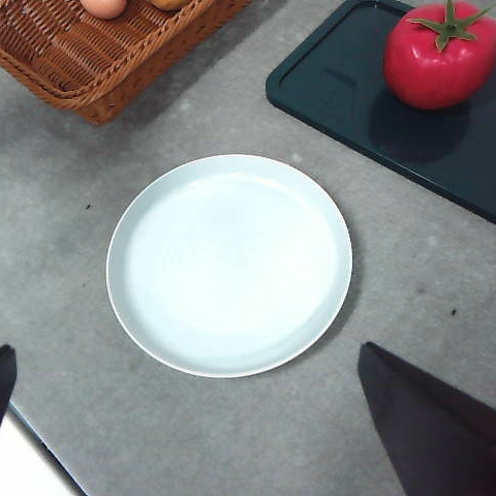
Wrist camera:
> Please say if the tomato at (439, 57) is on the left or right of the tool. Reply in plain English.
To line up with the tomato at (439, 57), the gripper must shift right.
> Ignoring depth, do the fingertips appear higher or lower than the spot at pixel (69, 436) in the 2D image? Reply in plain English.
The fingertips are higher in the 2D image.
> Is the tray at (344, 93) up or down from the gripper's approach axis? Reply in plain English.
In the end effector's frame, the vertical direction toward the tray at (344, 93) is up.
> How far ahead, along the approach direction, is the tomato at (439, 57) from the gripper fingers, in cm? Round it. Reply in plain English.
In the gripper's forward direction, the gap from the tips to the tomato at (439, 57) measures 26 cm.
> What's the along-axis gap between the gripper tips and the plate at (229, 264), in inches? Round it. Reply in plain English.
Measured along the approach axis, the fingertips are short of the plate at (229, 264) by 9 in.
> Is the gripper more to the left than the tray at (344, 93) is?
Yes.
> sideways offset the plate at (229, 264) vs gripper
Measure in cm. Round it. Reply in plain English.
The lateral move that lines the hand up with the plate at (229, 264) is 3 cm to the right.
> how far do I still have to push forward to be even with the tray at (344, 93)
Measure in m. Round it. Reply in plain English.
The axial distance from the jaws to the tray at (344, 93) is 0.33 m.
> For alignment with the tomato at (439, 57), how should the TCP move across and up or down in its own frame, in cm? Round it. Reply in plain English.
The in-plane displacement from the gripper axis to the tomato at (439, 57) amounts to 18 cm to the right and 8 cm up.
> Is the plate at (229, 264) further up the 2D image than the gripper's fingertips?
Yes.
